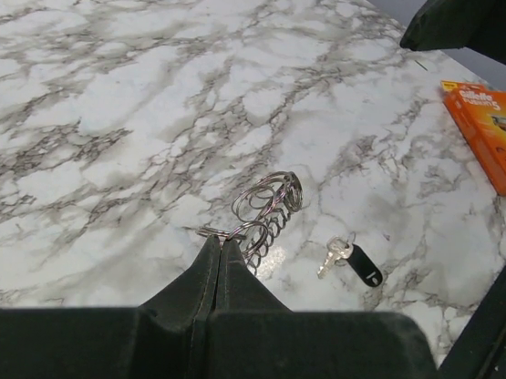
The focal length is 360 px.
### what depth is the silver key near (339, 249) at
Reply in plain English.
Its depth is about 36.1 cm.

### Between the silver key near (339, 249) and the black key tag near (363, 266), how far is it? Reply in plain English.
~2.8 cm

